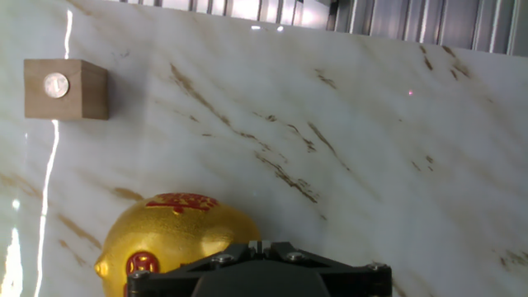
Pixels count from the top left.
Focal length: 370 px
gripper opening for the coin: 2.5 cm
